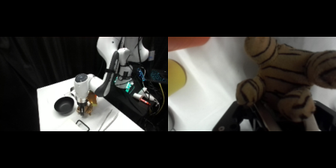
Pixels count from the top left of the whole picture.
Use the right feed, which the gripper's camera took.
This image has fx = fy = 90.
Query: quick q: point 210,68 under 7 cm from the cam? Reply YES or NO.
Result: NO.
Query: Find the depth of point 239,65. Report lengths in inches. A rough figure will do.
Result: Roughly 6 in.
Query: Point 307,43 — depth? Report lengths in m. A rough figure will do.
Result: Roughly 0.13 m.
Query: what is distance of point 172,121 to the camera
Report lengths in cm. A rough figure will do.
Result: Roughly 20 cm.
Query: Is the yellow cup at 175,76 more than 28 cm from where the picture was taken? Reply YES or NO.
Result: NO.
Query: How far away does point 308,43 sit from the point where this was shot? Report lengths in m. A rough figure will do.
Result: Roughly 0.13 m.
